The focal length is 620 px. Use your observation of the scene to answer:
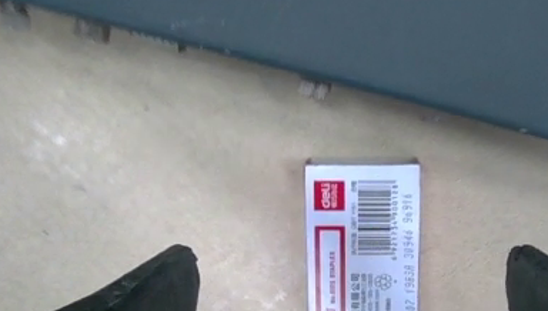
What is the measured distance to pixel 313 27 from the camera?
0.537 ft

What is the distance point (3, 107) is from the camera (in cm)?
22.3

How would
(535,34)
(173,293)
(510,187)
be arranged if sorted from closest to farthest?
(173,293) < (535,34) < (510,187)

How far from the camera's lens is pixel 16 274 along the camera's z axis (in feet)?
0.763

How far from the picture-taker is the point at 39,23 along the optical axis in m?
0.217

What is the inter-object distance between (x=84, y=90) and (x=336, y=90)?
84 millimetres

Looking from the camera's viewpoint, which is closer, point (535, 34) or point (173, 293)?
point (173, 293)

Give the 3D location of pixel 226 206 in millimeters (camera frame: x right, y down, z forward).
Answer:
(-16, 18, 220)

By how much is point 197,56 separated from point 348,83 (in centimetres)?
6.7

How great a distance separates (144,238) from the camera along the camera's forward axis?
22.5 centimetres

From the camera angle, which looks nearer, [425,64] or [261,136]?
[425,64]

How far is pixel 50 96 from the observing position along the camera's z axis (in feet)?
0.724

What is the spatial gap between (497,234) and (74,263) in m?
0.151

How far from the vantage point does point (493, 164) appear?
0.208 meters

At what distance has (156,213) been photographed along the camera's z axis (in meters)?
0.223

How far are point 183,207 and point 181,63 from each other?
49mm

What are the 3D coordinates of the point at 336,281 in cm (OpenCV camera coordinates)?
(2.1, 4.3, 20.7)

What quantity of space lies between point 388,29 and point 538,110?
0.046 m

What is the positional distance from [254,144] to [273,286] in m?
0.051

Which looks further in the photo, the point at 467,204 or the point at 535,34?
the point at 467,204

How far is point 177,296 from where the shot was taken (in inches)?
5.26

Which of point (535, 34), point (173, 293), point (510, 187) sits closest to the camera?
point (173, 293)

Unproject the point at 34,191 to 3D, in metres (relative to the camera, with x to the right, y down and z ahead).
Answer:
(-0.082, 0.013, 0.227)
